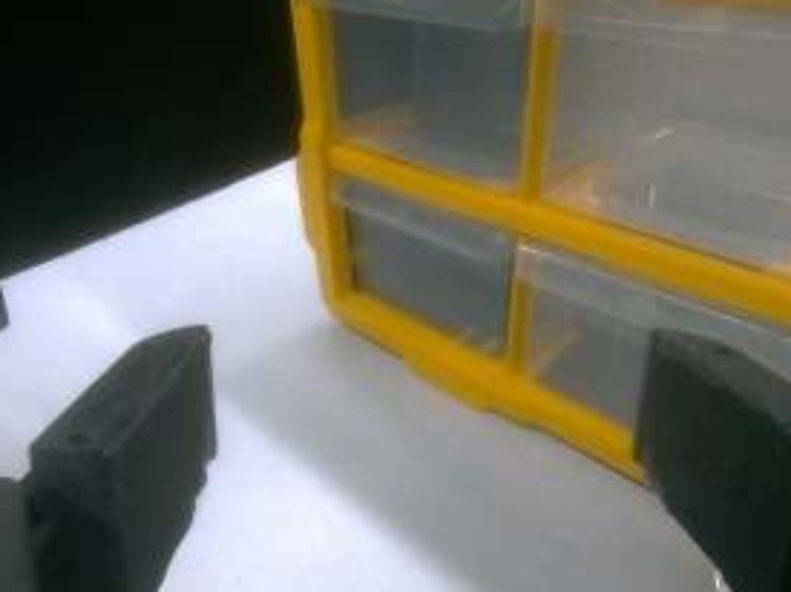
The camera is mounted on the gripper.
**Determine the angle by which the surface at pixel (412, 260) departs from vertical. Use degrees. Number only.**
3

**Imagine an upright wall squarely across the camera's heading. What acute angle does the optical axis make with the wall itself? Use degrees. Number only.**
56

